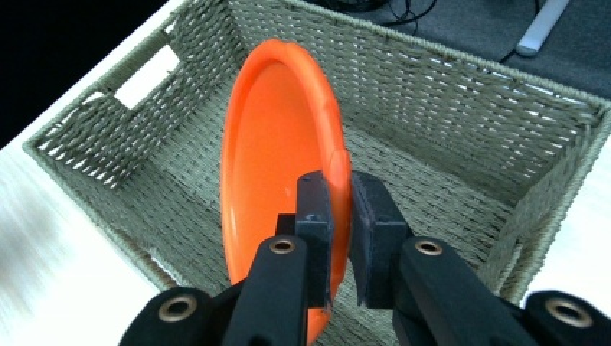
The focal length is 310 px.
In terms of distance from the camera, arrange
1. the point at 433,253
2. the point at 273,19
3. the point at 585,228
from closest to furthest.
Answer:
the point at 433,253 → the point at 585,228 → the point at 273,19

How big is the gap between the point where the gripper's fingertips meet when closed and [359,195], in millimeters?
25

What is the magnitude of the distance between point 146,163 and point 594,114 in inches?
16.99

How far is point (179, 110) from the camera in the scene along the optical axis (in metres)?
0.393

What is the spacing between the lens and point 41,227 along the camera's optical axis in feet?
1.281

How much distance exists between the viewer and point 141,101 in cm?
34.7

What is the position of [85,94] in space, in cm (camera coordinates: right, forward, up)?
(-21.1, 30.0, 7.6)

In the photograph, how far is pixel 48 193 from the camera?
41.2cm

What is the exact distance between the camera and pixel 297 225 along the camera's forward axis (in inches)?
2.96

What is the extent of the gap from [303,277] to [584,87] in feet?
5.239

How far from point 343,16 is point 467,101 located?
5.14 inches

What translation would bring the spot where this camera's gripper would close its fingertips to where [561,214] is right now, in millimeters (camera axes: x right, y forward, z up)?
(136, 63, -17)

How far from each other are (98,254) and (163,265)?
0.160m

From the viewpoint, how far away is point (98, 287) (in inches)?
13.33

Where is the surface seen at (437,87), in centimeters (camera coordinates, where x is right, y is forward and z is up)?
(11.5, 27.1, 7.4)

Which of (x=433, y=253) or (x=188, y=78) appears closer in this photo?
(x=433, y=253)

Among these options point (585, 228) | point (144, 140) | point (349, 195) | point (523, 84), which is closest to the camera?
point (349, 195)

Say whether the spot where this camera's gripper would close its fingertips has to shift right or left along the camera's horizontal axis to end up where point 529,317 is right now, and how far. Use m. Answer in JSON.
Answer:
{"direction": "right", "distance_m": 0.029}

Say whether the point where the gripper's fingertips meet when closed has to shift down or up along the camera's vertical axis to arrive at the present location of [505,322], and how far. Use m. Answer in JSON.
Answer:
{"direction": "down", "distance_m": 0.016}

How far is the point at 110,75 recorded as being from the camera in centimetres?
30.6

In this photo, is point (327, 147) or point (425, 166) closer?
point (327, 147)

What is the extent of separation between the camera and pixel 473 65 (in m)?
0.235

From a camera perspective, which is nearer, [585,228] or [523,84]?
[523,84]

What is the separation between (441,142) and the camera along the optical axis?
32.6 cm

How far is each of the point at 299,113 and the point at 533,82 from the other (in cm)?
17.1

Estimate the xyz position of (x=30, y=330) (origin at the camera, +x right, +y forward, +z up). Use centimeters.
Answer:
(-29.2, 33.3, -16.8)

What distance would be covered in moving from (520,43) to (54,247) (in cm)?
164.0
